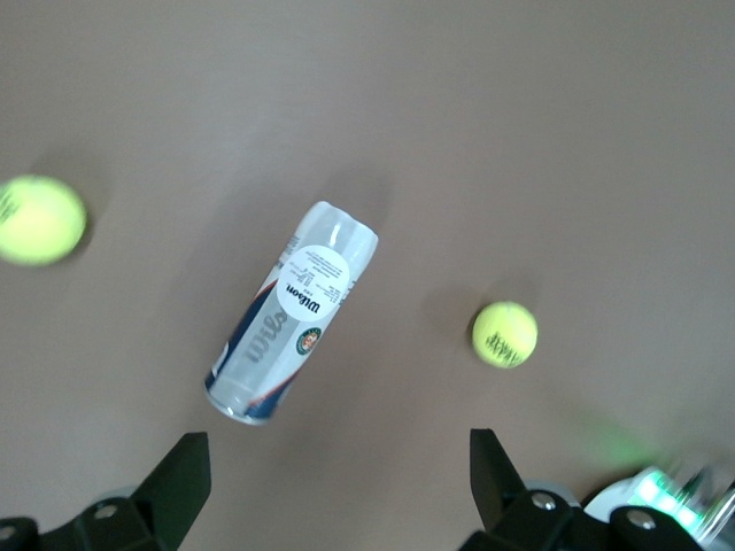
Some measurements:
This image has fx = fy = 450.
### Which side edge, right or left, could the tennis ball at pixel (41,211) reach with the shorter sideways trip? Answer in JSON.
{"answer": "left"}

### To slide the tennis ball to the horizontal centre of the photo, which way should it move, left or right? Answer in JSON.
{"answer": "right"}

